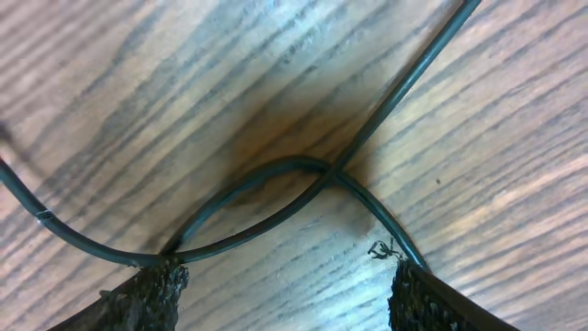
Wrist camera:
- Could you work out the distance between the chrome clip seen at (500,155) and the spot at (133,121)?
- The camera can't see the chrome clip from here.
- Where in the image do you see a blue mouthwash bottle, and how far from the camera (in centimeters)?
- I can't see the blue mouthwash bottle here.
- From this vantage point, how far off is the spot at (203,180)?
- Maybe 10.9 cm.
- depth of the crossing seen at (336,173)
- The depth is 10.7 cm.
